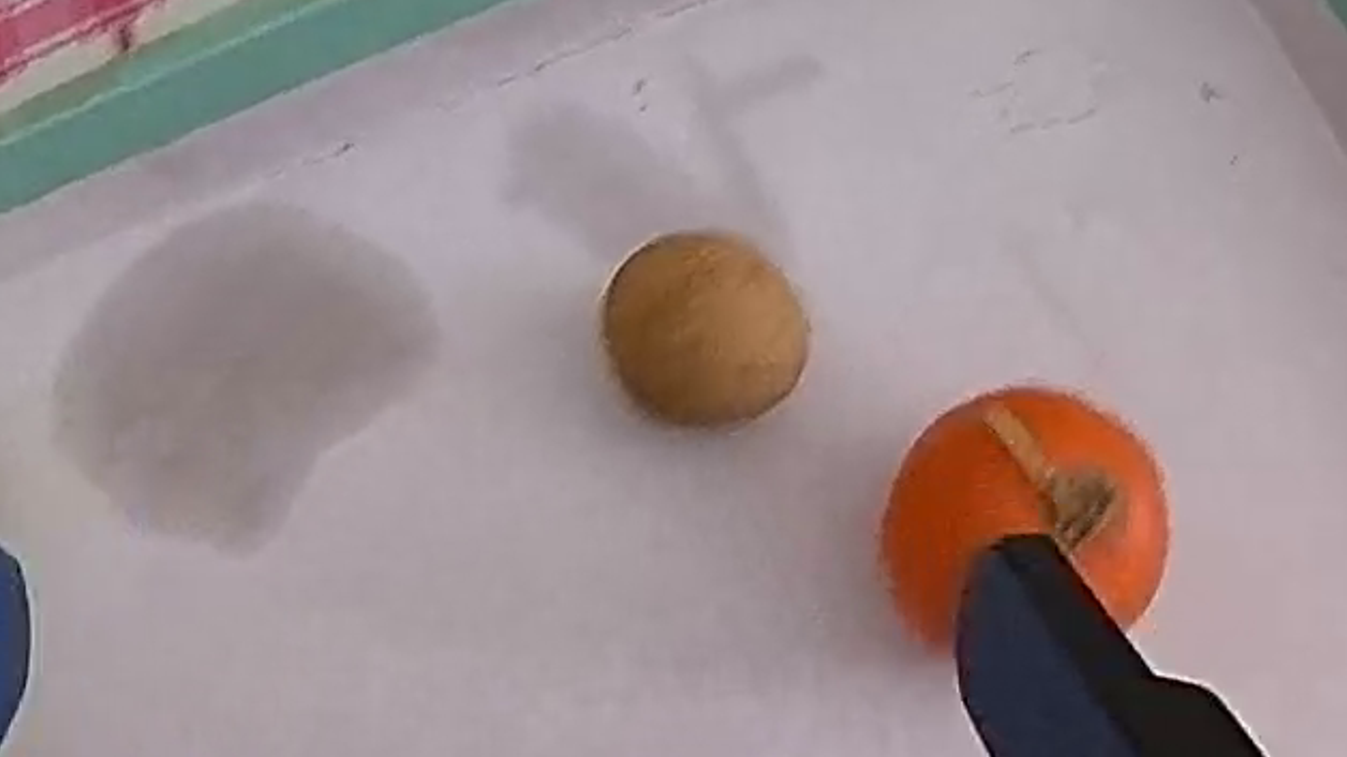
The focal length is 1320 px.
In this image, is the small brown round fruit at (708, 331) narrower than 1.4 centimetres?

No.

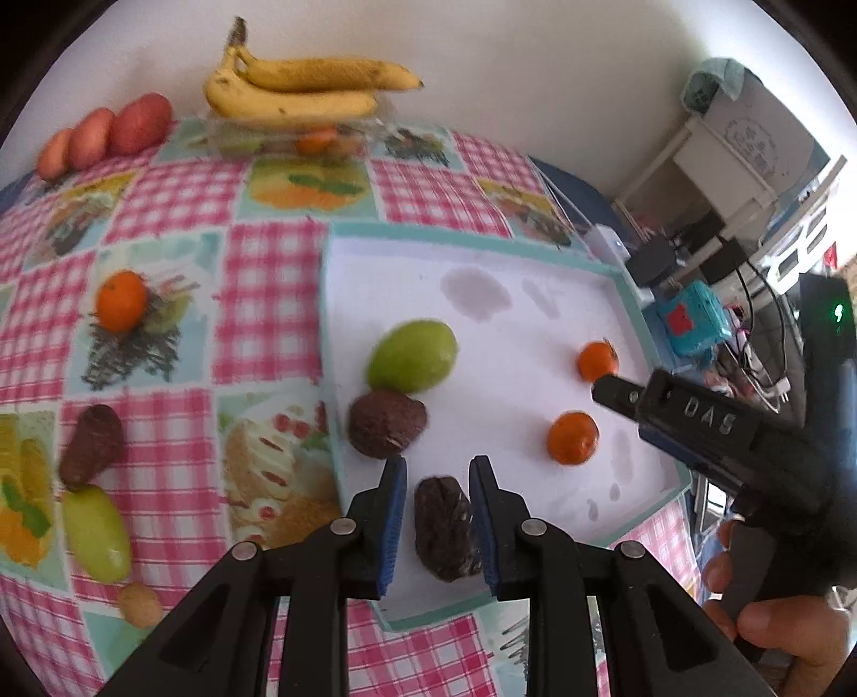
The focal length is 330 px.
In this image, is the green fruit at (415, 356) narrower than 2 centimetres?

No.

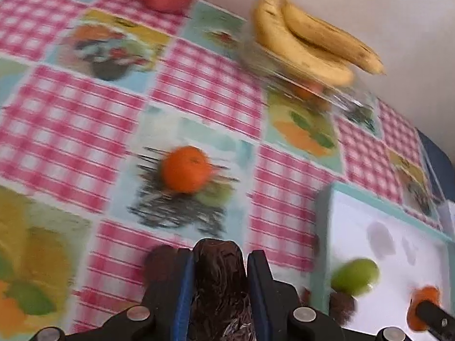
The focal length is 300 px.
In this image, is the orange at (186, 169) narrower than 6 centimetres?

Yes.

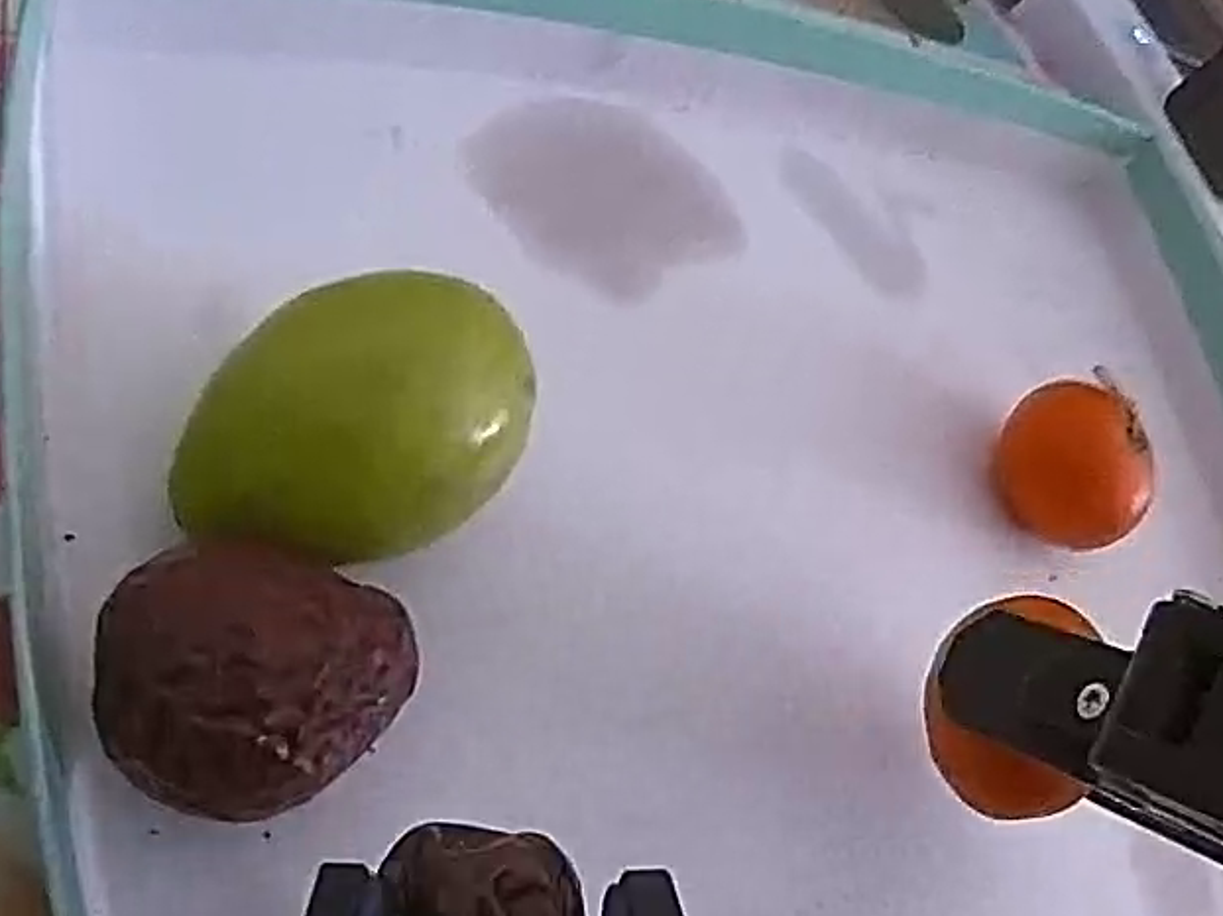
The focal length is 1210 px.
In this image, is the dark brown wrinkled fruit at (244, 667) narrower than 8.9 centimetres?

Yes.

